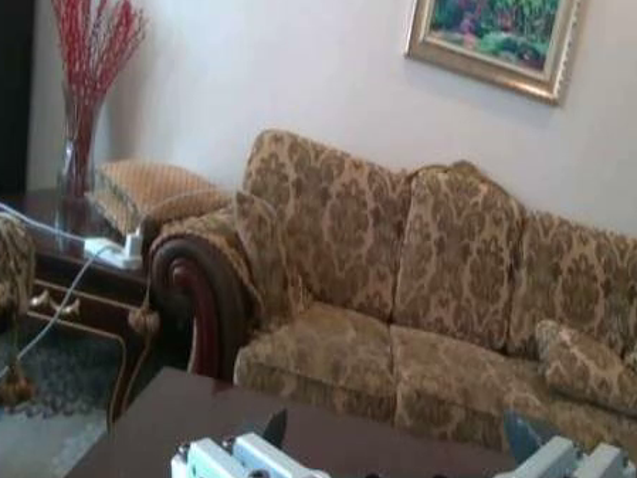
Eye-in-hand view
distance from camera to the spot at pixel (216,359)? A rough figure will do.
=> That's 5 feet.
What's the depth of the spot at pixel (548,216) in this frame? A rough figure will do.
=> It's about 7 feet away.
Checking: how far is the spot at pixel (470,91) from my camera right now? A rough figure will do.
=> The depth is 7 feet.
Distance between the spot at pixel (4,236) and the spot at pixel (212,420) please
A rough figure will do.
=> It's about 2 feet.
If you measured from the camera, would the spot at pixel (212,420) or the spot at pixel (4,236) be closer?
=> I'd say the spot at pixel (212,420).
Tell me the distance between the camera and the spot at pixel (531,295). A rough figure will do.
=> Depth: 7 feet.
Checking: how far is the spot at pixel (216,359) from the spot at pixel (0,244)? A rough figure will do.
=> Close to 2 feet.
